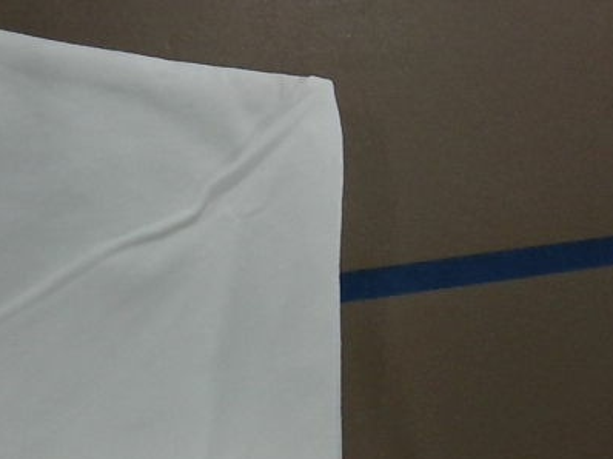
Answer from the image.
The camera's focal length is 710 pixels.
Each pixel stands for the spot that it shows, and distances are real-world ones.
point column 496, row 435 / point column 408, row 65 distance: 0.128 m.
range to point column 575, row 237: 0.249 m.
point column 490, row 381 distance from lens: 0.238 m.
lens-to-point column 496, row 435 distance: 0.235 m.
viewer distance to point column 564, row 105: 0.256 m.
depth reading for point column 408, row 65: 0.251 m.
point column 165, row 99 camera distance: 0.236 m.
